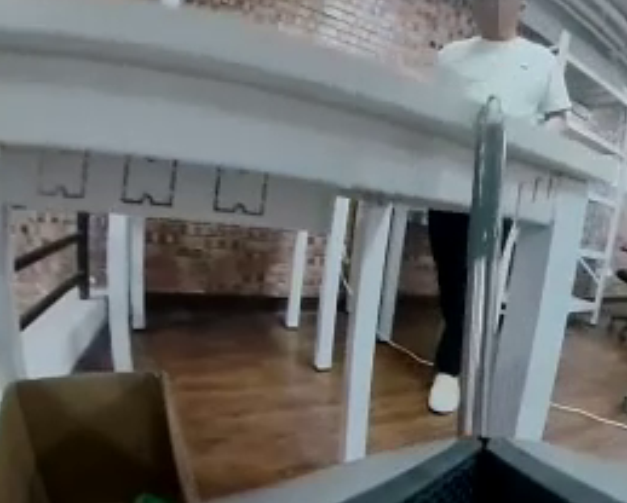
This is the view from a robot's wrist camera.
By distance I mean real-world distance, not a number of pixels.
Now find how far pixel <303, 347> is from pixel <243, 160>.
143.0 cm
Range to pixel <344, 85>?
19.0 cm
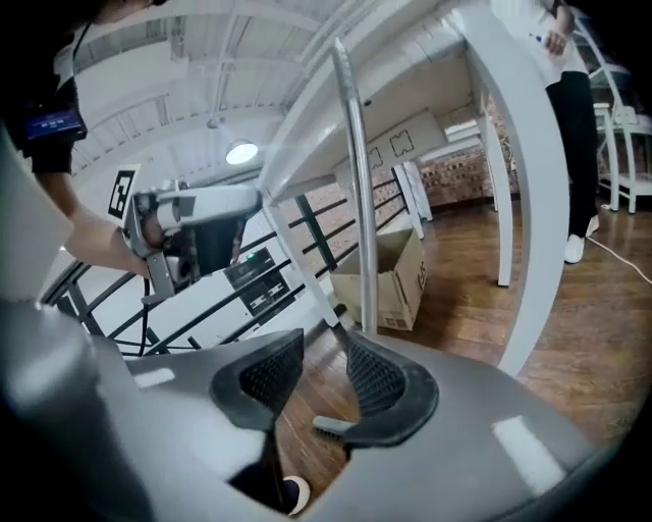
Now find how far pixel <337, 246> is from pixel <467, 246>.
85.0 cm
Range to pixel <361, 325>?
64.8 cm
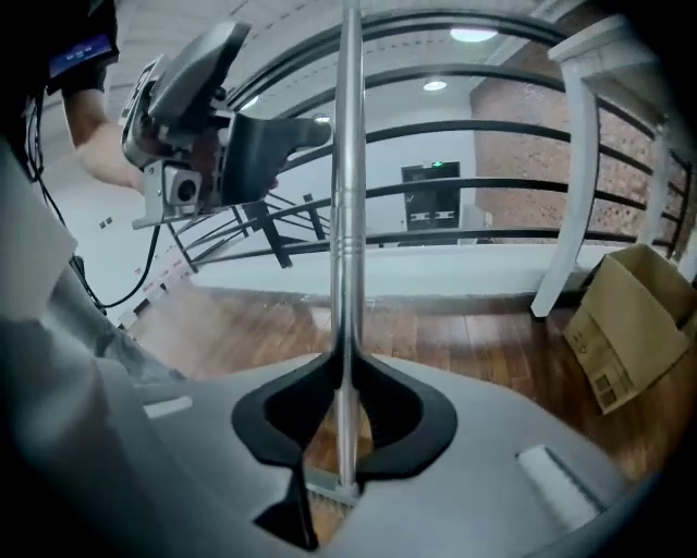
Now find how far pixel <259, 197> is from pixel <362, 150>.
9.6 cm
Range to pixel <259, 197>?
12.8 cm
